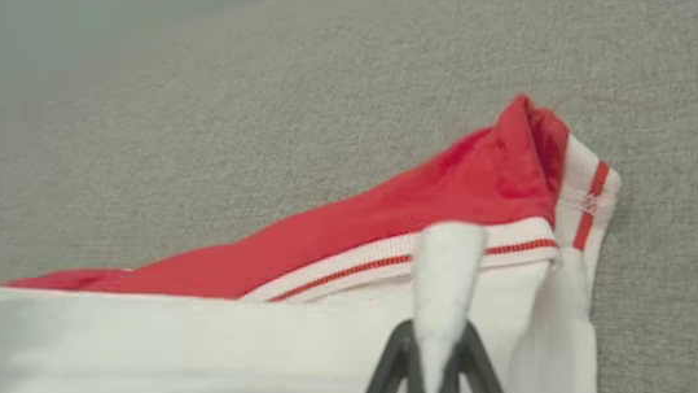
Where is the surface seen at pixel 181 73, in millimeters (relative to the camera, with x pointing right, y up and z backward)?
(-95, 70, -400)

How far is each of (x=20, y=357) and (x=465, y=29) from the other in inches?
9.04

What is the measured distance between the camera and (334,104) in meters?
0.292

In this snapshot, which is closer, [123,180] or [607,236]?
[607,236]

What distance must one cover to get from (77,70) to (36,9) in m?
0.576

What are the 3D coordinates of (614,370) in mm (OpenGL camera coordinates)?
(66, -43, -150)

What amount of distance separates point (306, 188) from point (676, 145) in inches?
5.20

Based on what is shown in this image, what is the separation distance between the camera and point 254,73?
0.356 metres

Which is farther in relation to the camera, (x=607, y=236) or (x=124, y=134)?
(x=124, y=134)

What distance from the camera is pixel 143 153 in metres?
0.333

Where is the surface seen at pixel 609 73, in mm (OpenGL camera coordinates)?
(95, 45, -233)

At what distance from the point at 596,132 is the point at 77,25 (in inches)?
36.26

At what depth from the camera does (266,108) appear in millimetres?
316

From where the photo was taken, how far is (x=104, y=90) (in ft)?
1.422

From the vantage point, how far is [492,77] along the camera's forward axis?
0.852 feet

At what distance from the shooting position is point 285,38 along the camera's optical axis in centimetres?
37.8

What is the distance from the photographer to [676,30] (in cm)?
23.8

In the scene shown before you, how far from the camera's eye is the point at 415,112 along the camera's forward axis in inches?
10.32

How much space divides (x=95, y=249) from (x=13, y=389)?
145 mm

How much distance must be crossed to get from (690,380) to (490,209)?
0.066 meters
